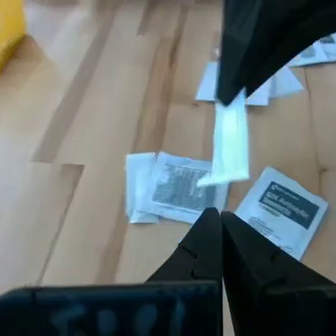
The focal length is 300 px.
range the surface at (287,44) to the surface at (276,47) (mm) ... 6
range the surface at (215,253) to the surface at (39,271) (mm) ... 152
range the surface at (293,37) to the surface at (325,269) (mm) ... 133
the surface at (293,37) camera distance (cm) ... 14.5
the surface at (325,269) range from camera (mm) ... 172
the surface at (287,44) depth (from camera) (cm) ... 14.7
